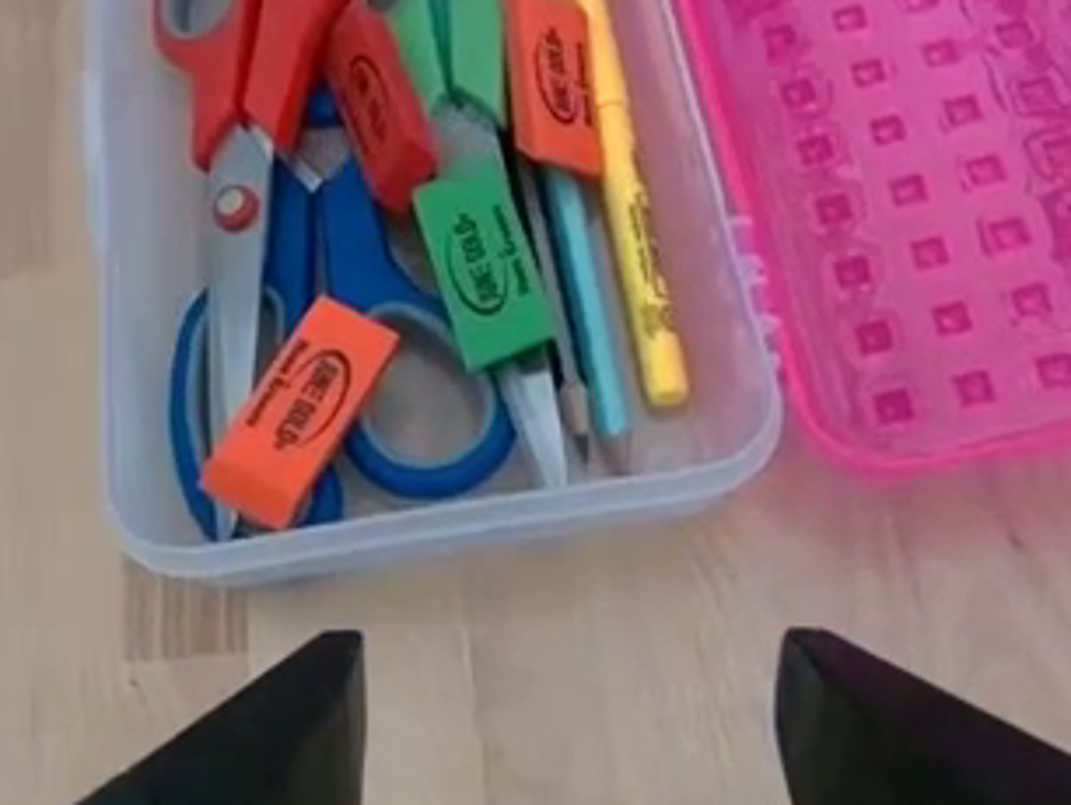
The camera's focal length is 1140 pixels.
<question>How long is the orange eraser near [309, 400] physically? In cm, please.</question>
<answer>The true length of the orange eraser near [309, 400], not its pixel size, is 4.9 centimeters.</answer>
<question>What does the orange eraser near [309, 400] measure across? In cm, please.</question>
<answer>Width-wise, the orange eraser near [309, 400] comes in at 2.0 centimeters.</answer>
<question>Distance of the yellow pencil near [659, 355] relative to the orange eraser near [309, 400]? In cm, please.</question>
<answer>Measured in 3D, the distance from the orange eraser near [309, 400] to the yellow pencil near [659, 355] is 7.5 centimeters.</answer>
